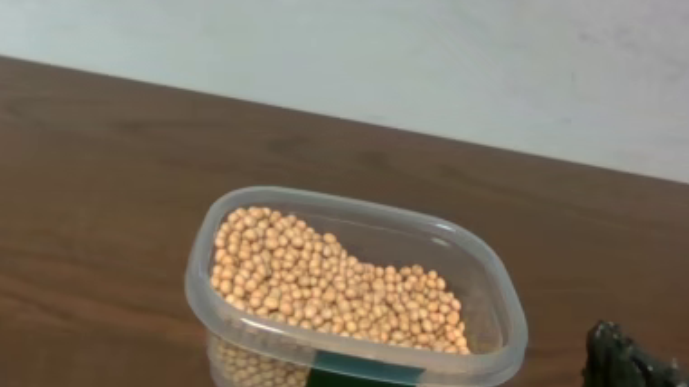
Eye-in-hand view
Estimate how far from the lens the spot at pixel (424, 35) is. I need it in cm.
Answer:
59.3 cm.
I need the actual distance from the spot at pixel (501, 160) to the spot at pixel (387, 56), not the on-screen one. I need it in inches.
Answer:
6.1 in.
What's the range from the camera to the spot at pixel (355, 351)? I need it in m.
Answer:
0.239 m.
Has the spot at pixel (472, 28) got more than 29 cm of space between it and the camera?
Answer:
Yes.
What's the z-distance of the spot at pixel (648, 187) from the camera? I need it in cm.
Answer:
64.1 cm.
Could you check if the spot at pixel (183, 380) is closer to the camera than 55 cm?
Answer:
Yes.
